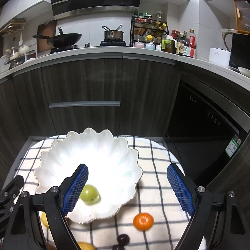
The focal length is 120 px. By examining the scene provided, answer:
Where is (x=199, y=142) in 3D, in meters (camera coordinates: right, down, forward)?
(0.393, 0.085, 0.531)

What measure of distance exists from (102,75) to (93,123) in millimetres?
391

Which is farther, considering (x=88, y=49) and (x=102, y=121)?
(x=102, y=121)

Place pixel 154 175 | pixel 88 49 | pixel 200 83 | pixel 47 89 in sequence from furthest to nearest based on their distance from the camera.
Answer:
1. pixel 47 89
2. pixel 88 49
3. pixel 200 83
4. pixel 154 175

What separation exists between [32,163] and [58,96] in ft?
1.989

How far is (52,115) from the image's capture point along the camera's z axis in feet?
2.829

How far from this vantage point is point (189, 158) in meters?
0.626

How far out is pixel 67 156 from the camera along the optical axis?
34.0 cm

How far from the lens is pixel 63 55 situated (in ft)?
1.950

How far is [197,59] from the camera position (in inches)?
17.98

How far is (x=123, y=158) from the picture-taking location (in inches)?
13.11

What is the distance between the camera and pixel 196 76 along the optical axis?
533 mm

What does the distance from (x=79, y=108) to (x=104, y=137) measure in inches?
22.63

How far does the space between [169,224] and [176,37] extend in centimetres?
125.0

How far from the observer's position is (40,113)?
33.11 inches

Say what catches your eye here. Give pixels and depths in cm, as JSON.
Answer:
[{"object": "green round fruit", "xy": [89, 193], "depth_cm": 22.4}, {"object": "white scalloped shell-shaped bowl", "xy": [64, 154], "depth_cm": 33.6}, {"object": "checked cloth", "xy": [156, 185], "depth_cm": 29.6}]

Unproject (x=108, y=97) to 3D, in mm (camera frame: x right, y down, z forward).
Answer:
(-118, -195, 824)

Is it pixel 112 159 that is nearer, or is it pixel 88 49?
pixel 112 159
